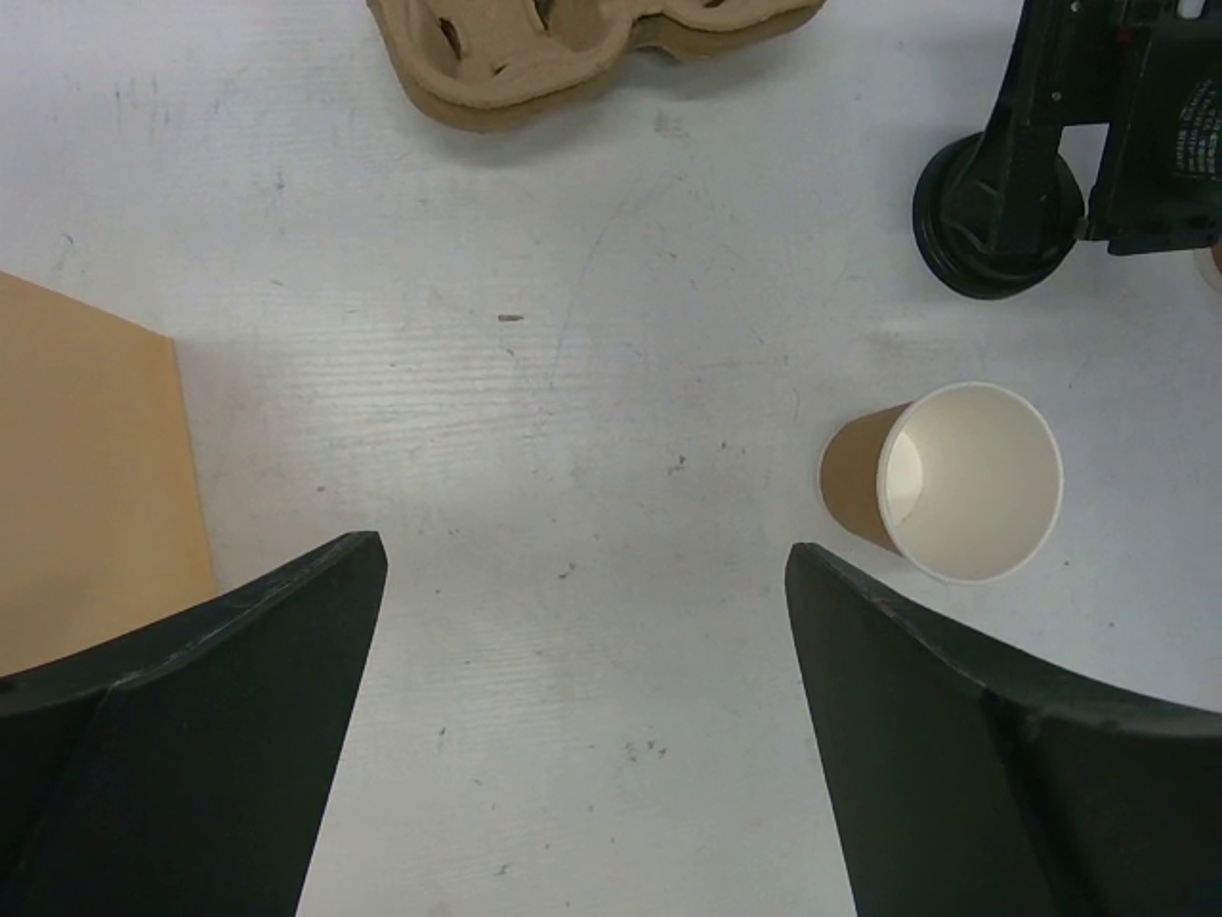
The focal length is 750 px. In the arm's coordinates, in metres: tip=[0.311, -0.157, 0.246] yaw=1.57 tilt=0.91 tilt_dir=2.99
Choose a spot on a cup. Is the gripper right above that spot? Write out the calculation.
Cup: pixel (948, 478)
Spot straight below the gripper: (513, 504)
Offset right in the image ≈ 0.232 m
Offset up in the image ≈ 0.015 m
Image right, in the arm's axes = (cos(yaw), sin(yaw)) = (cos(1.57), sin(1.57)) = (0.001, 1.000)
Image up, in the arm's axes = (-sin(yaw), cos(yaw)) = (-1.000, 0.001)
Move = offset right * image right + offset up * image up = 0.232 * (0.001, 1.000) + 0.015 * (-1.000, 0.001) = (-0.015, 0.232) m
New position = tip + move = (0.311, -0.157) + (-0.015, 0.232) = (0.296, 0.075) m
Length of the move = sqrt((-0.015)^2 + 0.232^2) = 0.232 m
Lined up (within 0.02 m)? 0.232 >= 0.02, so no
